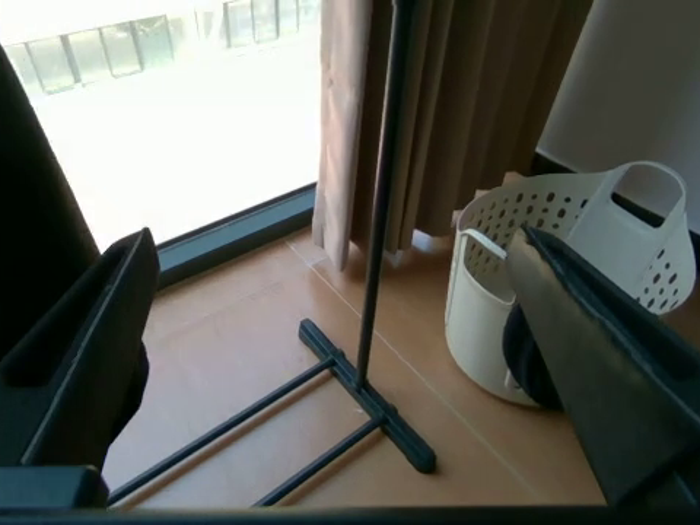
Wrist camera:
Operator: What is the distance between the camera and the surface at x=563, y=48, in inches? Roughly is fine. Spell it out.
Robot: fifty inches
Operator: What distance is the surface at x=185, y=347 from the camera at, in inches? Roughly is fine. Spell it out.
Robot: forty-one inches
Operator: Could you tell me how far apart the surface at x=428, y=379 and the surface at x=185, y=347 really are, in inches? Roughly is fine. Spell it out.
Robot: twenty-one inches
Operator: So how far is the surface at x=158, y=499 from the surface at x=563, y=48, in inches? Roughly is fine. Spell it out.
Robot: fifty-five inches
Operator: Depth estimate for the surface at x=410, y=282, please. (in inches) Roughly is fine. Spell it out.
Robot: forty-nine inches
Operator: How far does the camera sit from the surface at x=200, y=45, in inches? Roughly is fine. Spell it out.
Robot: forty inches
